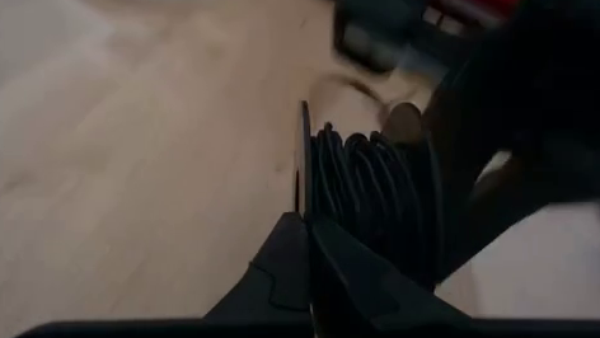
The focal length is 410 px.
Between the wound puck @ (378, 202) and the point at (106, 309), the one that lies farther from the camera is the point at (106, 309).
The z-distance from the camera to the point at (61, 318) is 0.151 m.
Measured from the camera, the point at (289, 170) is 0.268 m away.
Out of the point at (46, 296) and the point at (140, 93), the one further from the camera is the point at (140, 93).
